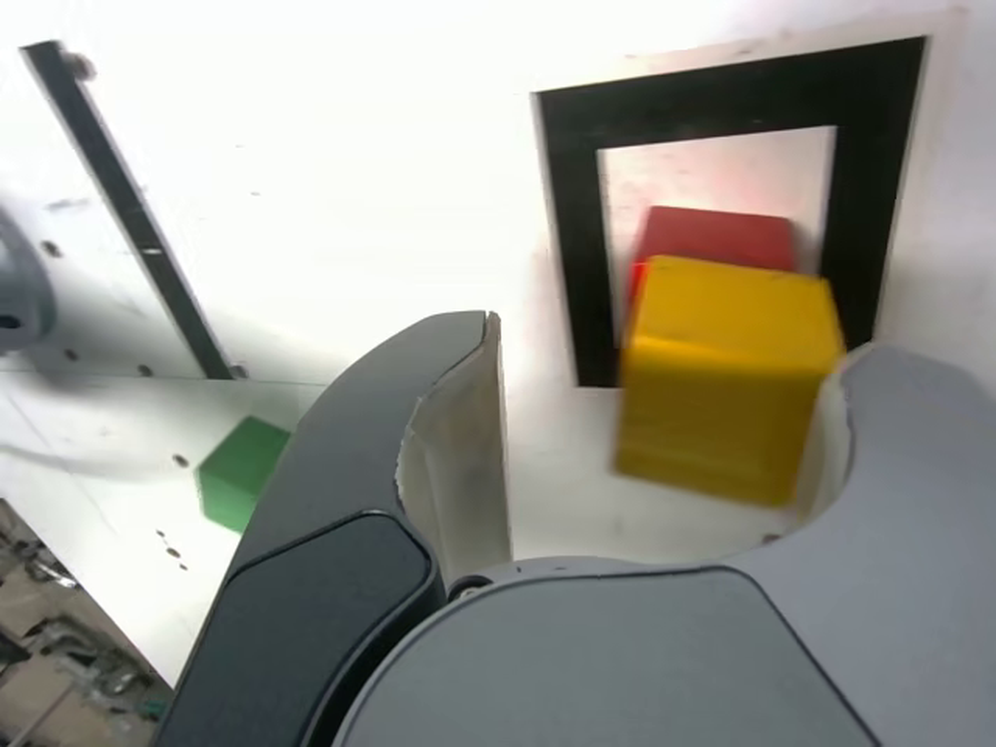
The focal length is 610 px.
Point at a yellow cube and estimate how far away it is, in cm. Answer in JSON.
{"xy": [735, 346], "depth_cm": 11.7}
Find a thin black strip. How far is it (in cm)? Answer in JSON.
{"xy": [70, 101], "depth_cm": 23.0}
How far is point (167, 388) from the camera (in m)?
0.318
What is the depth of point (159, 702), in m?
2.856
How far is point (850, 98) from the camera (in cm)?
15.4
